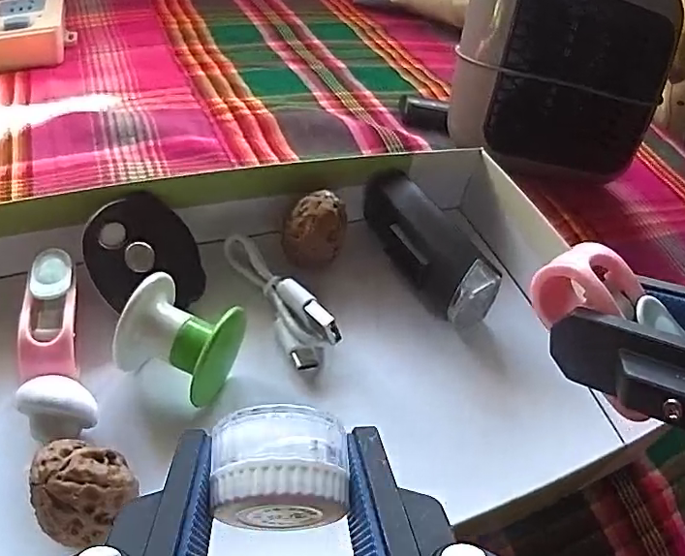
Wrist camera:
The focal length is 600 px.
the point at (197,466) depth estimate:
4.0 in
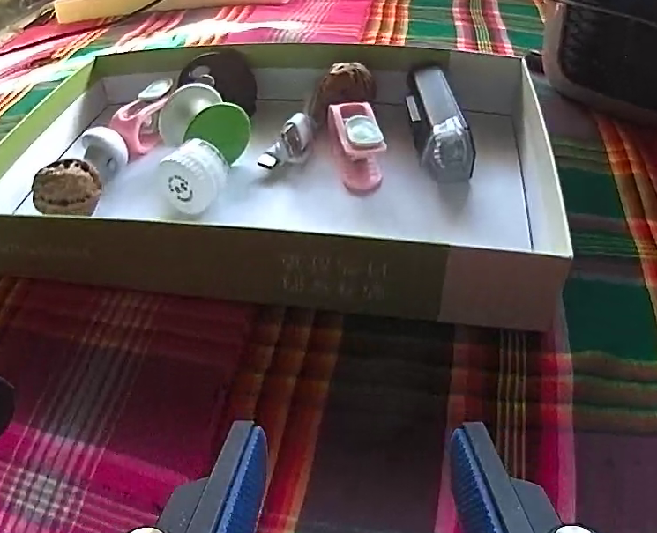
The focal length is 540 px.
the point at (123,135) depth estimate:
9.6 in
